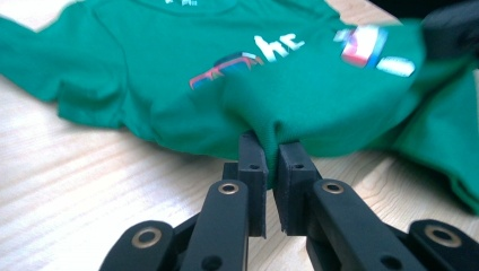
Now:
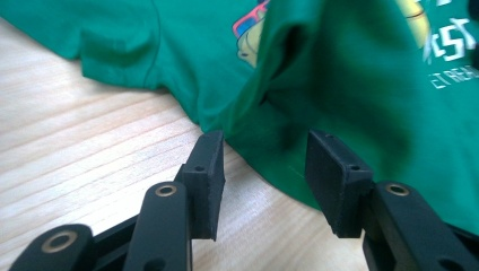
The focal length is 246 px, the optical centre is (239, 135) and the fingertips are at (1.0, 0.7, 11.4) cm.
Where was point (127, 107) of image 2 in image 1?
[96, 145]
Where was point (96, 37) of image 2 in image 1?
[73, 87]
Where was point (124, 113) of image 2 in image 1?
[94, 149]
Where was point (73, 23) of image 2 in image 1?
[55, 74]
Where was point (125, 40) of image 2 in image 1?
[97, 89]
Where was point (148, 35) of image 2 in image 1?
[117, 86]
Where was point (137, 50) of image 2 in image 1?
[106, 98]
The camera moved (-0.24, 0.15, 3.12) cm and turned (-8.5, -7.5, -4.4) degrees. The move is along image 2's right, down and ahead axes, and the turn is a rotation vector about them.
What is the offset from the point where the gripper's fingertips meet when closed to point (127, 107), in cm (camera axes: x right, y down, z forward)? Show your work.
Match in image 1: (96, 145)
Lens distortion: small
Corrected for the turn = (96, 145) rotated by (8.5, 7.5, 4.4) degrees = (136, 100)
Shift in x = 136 − 127 = 9 px, too small to triangulate
Depth by eye ≈ 13.8 cm
Right of the camera = (x − centre x) × depth ÷ focal length = (127 − 239) × 13.8 ÷ 246 = -6.3 cm
Down from the camera = (y − centre y) × depth ÷ focal length = (107 − 135) × 13.8 ÷ 246 = -1.6 cm
From the fingertips = (right, down, depth) − fingertips = (-6.3, -1.6, 13.8) − (1.0, 0.7, 11.4) = (-7.3, -2.3, 2.4) cm
Between the fingers? no
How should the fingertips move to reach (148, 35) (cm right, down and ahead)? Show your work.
Match in image 1: (117, 86)
Lens distortion: small
Corrected for the turn = (117, 86) rotated by (8.5, 7.5, 4.4) degrees = (156, 42)
Shift in x = 156 − 148 = 8 px, too small to triangulate
Depth by eye ≈ 15.3 cm
Right of the camera = (x − centre x) × depth ÷ focal length = (148 − 239) × 15.3 ÷ 246 = -5.7 cm
Down from the camera = (y − centre y) × depth ÷ focal length = (35 − 135) × 15.3 ÷ 246 = -6.2 cm
From the fingertips = (right, down, depth) − fingertips = (-5.7, -6.2, 15.3) − (1.0, 0.7, 11.4) = (-6.7, -6.9, 3.9) cm
Between the fingers? no
